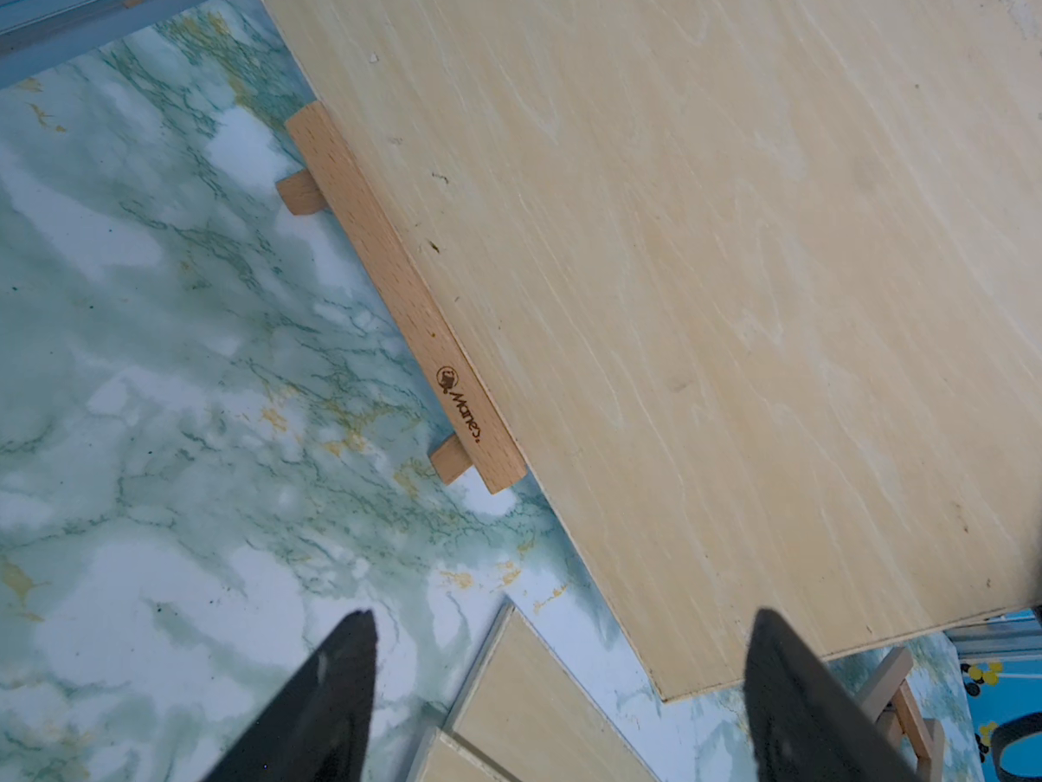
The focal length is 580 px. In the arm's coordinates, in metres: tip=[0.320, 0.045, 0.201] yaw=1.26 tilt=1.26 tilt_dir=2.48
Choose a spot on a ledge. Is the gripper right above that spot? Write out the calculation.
Ledge: pixel (402, 293)
Where the gripper would land: (153, 715)
Gap right in the image ≈ 0.038 m
Gap up in the image ≈ 0.168 m
Image right, in the arm's axes = (cos(yaw), sin(yaw)) = (cos(1.26), sin(1.26)) = (0.306, 0.952)
Image up, in the arm's axes = (-sin(yaw), cos(yaw)) = (-0.952, 0.306)
Move = gap right × image right + gap up × image up = 0.038 × (0.306, 0.952) + 0.168 × (-0.952, 0.306) = (-0.148, 0.088) m
Target = tip + move = (0.320, 0.045) + (-0.148, 0.088) = (0.172, 0.133) m
Distance to move = √((-0.148)² + 0.088²) = 0.172 m
Lined up (within 0.02 m)? 0.172 ≥ 0.02, so no
